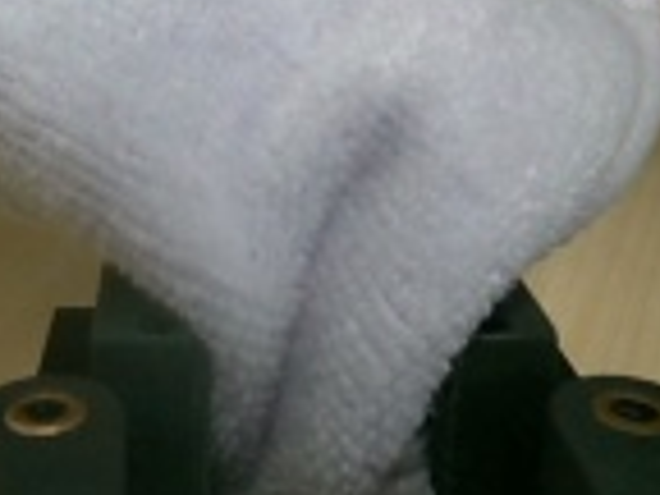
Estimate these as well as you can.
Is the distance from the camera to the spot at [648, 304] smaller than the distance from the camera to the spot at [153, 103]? No
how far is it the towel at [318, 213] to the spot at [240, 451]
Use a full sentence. The distance from the towel at [318, 213] to the spot at [240, 451] is 0.022 m.
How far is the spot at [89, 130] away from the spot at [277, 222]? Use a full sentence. From the spot at [89, 130] to the spot at [277, 222] it is 0.018 m.
